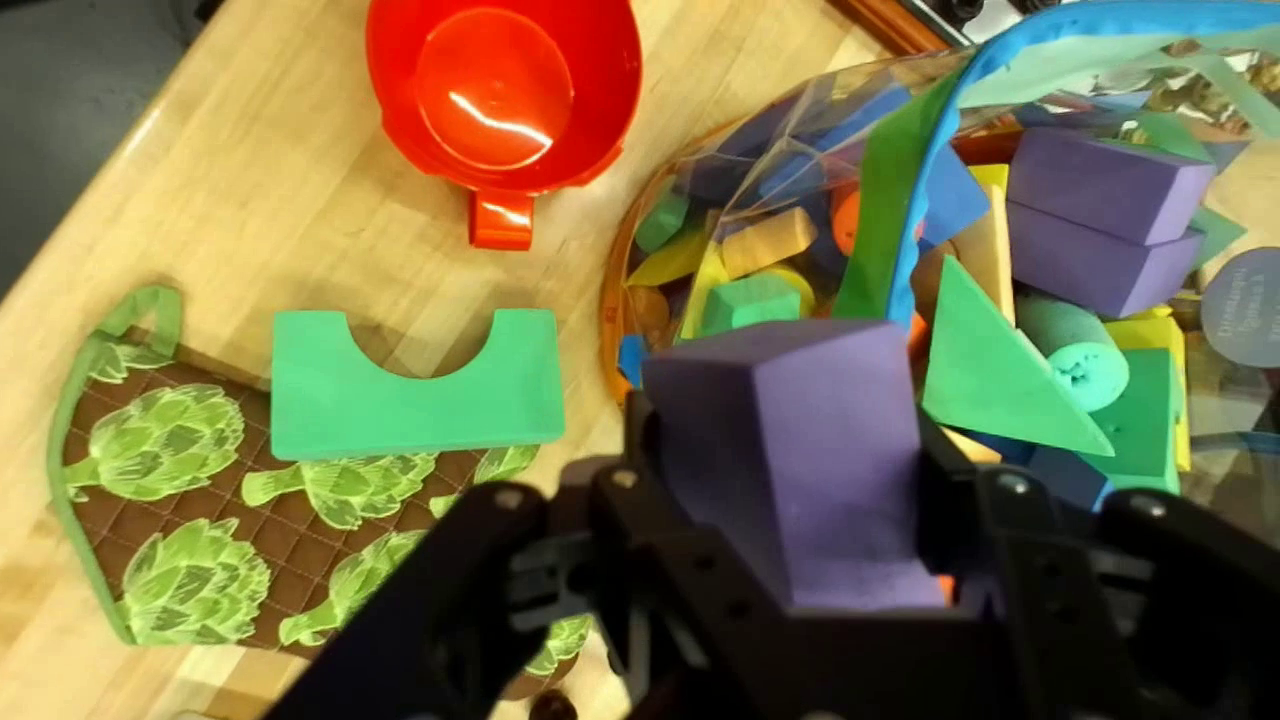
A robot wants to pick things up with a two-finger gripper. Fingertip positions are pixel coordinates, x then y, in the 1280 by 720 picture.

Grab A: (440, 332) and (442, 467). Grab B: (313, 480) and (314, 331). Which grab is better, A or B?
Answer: A

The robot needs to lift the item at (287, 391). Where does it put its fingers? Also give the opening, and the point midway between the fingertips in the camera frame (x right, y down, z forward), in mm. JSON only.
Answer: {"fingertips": [[424, 353], [427, 455]], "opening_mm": 59, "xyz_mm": [-123, 25, 420]}

